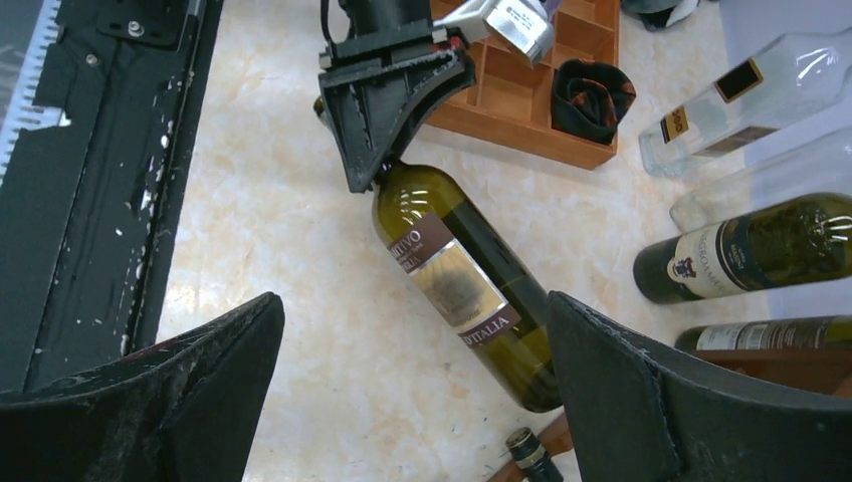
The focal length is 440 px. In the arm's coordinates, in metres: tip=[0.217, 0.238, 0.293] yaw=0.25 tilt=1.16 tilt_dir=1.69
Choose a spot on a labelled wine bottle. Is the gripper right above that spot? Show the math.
Labelled wine bottle: pixel (448, 248)
Going straight down, the gripper lands at: (333, 341)
Gap right in the picture ≈ 0.062 m
Gap up in the picture ≈ 0.058 m
Picture right, in the arm's axes = (cos(yaw), sin(yaw)) = (cos(0.25), sin(0.25)) = (0.969, 0.247)
Picture up, in the arm's axes = (-sin(yaw), cos(yaw)) = (-0.247, 0.969)
Move = gap right · picture right + gap up · picture up = 0.062 · (0.969, 0.247) + 0.058 · (-0.247, 0.969) = (0.046, 0.072) m
New position = tip + move = (0.217, 0.238) + (0.046, 0.072) = (0.263, 0.310) m
Length of the move = √(0.046² + 0.072²) = 0.085 m
Lined up (within 0.02 m)? 0.085 ≥ 0.02, so no
